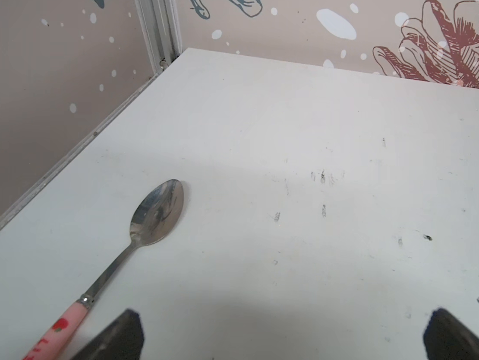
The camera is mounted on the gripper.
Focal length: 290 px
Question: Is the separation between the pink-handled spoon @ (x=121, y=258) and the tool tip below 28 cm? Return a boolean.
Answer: True

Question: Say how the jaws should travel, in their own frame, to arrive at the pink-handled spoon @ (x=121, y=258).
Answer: Left: 11.3 cm; down: 6.3 cm; forward: 9.0 cm

